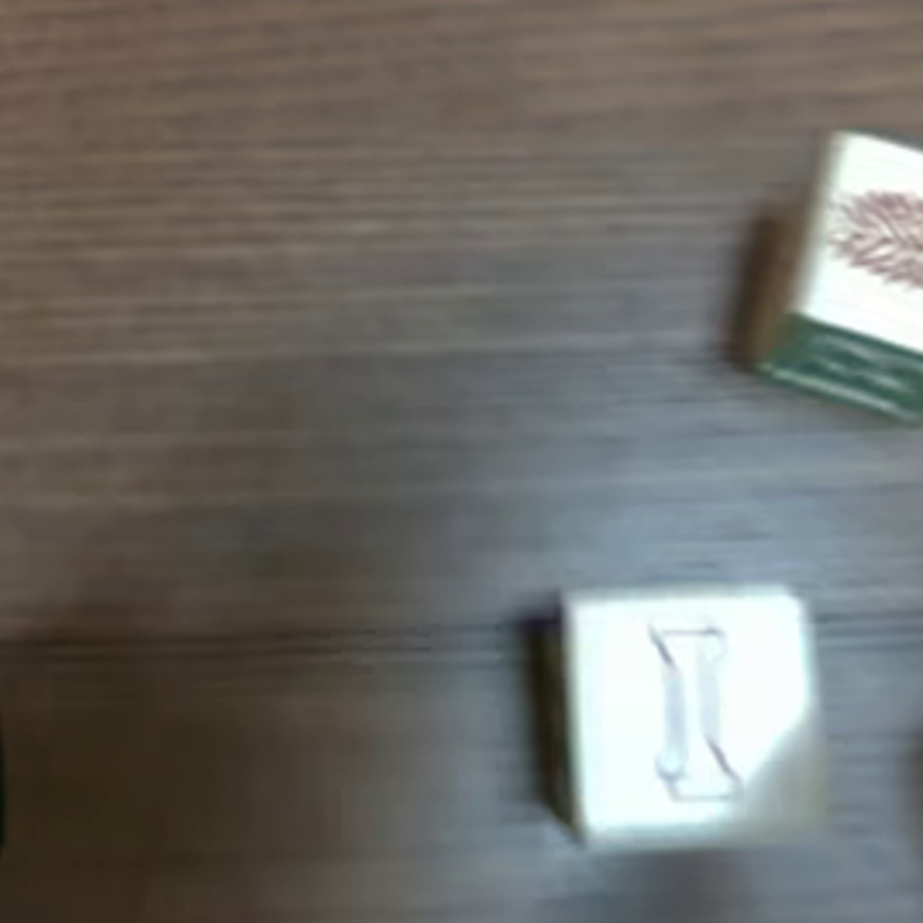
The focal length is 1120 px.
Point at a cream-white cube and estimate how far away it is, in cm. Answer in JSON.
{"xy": [690, 666], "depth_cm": 14.1}
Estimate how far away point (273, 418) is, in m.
0.176
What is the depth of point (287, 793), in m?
0.160
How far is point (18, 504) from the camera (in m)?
0.170
